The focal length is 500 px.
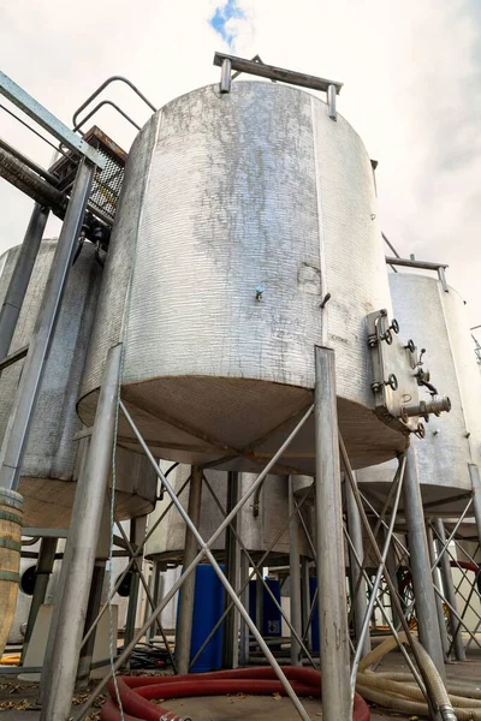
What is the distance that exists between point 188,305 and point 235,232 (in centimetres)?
94

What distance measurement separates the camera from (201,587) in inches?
367

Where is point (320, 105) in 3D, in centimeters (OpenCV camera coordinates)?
(99, -317, 620)

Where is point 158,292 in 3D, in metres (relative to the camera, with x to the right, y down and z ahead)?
(-0.82, -0.67, 4.96)

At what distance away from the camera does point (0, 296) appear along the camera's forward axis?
7.86 m

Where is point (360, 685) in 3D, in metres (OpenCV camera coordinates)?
(1.37, 3.72, 5.72)

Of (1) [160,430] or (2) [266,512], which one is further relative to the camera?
(2) [266,512]

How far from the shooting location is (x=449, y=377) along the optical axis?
9.37 metres

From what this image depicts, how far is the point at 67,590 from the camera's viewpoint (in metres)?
4.07

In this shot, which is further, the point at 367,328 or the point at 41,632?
the point at 41,632

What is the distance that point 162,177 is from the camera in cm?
567

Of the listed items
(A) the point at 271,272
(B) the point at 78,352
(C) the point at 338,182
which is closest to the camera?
(A) the point at 271,272

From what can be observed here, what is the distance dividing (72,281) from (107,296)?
2442 millimetres

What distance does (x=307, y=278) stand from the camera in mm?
4996

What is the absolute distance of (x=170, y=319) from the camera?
4762 mm

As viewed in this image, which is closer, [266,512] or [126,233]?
[126,233]

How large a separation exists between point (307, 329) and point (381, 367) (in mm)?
895

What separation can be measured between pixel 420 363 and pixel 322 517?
9.09 ft

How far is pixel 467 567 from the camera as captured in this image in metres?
15.9

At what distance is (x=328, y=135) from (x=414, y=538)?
4.97m

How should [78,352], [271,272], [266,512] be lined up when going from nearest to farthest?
1. [271,272]
2. [78,352]
3. [266,512]

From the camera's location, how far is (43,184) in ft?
23.0

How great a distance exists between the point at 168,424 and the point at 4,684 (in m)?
4.53
